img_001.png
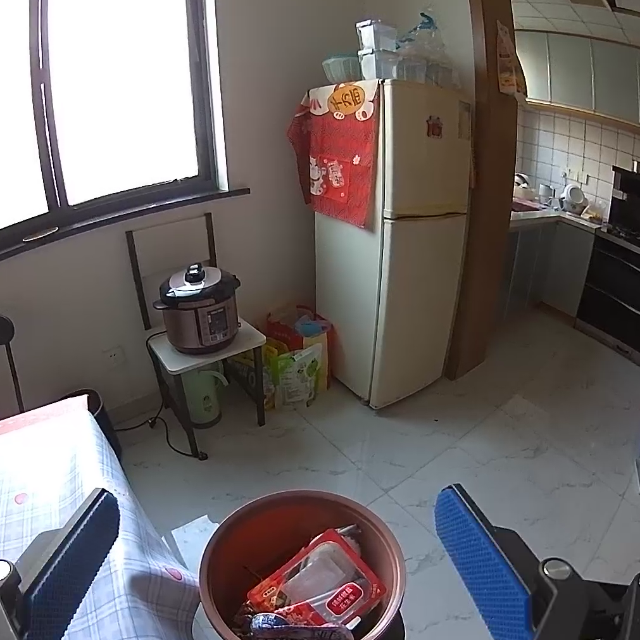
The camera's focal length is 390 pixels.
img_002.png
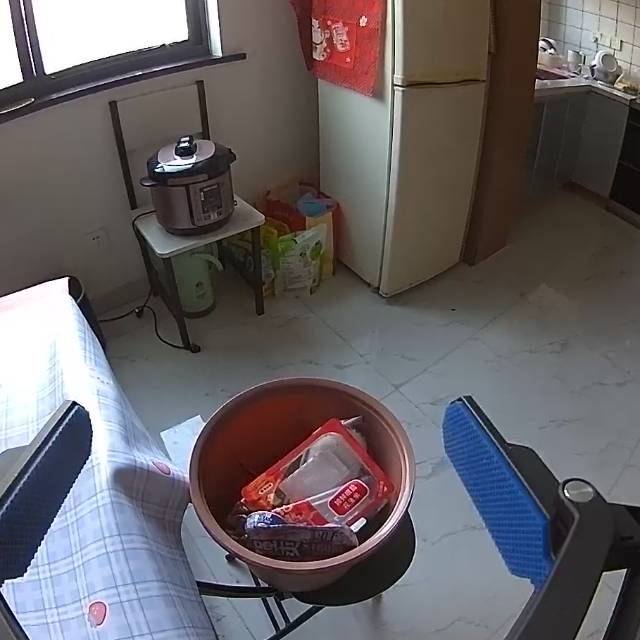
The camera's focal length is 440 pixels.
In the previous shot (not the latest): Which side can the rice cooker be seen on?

left

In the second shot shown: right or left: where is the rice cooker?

left

